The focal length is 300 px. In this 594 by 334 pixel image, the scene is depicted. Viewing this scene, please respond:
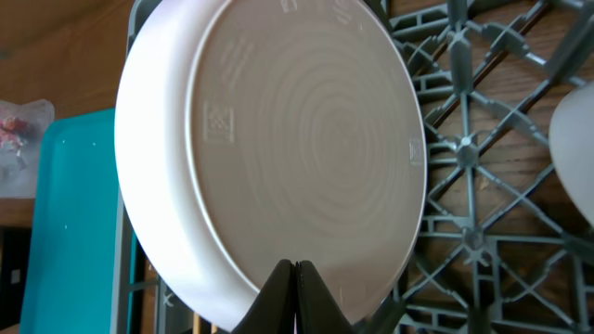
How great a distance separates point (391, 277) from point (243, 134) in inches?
4.25

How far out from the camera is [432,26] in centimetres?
22.7

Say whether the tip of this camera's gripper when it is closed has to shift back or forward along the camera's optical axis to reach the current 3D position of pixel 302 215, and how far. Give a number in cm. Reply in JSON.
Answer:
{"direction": "forward", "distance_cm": 3.2}

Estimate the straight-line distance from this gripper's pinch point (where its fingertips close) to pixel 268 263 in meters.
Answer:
0.017

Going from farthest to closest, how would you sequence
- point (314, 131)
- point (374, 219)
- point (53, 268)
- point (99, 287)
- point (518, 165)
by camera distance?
point (53, 268) > point (99, 287) > point (518, 165) > point (374, 219) > point (314, 131)

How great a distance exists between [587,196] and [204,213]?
5.78 inches

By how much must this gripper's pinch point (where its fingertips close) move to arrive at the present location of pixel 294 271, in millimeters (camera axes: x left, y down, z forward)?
(0, -3, -4)

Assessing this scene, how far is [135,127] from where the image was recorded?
104mm

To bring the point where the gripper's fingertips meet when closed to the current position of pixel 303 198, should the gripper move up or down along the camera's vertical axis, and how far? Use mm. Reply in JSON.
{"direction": "up", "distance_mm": 21}

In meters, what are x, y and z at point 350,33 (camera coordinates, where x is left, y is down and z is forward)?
(-0.028, -0.065, 0.149)

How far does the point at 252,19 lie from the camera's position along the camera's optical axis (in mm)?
112

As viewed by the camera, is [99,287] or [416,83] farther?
[99,287]

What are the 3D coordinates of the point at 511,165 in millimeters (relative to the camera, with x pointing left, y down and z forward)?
(-148, 0, 203)

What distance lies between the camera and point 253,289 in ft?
0.334

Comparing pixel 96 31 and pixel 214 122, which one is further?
pixel 96 31

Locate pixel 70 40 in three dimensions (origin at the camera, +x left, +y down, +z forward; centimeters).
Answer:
(42.9, -24.0, 57.0)

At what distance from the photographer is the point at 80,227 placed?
0.478 m

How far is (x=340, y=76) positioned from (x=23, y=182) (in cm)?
72.2

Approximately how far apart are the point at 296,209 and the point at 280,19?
7.7 cm

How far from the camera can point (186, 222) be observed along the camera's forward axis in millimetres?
97

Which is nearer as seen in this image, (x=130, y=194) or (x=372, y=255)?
(x=130, y=194)

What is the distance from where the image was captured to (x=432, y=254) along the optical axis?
0.218 metres

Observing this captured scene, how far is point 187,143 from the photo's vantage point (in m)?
0.098

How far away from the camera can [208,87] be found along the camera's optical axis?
10.3cm

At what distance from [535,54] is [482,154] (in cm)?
7.3

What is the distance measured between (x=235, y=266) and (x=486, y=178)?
0.623 feet

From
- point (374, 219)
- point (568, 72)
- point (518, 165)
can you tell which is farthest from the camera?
point (518, 165)
